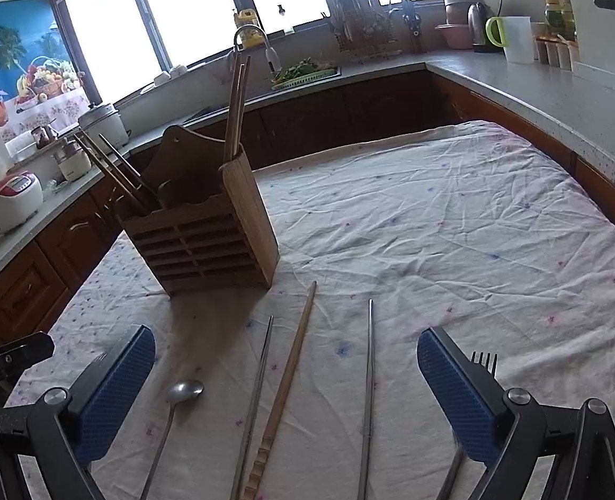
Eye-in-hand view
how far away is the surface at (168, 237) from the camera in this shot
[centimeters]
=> 32.4 cm.
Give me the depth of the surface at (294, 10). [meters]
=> 1.545 m.
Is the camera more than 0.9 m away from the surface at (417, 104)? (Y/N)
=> Y.
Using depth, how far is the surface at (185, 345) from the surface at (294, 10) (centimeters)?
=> 194.9 cm.
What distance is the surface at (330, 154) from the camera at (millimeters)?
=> 581 mm.
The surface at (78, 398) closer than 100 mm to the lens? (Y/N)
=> Y.
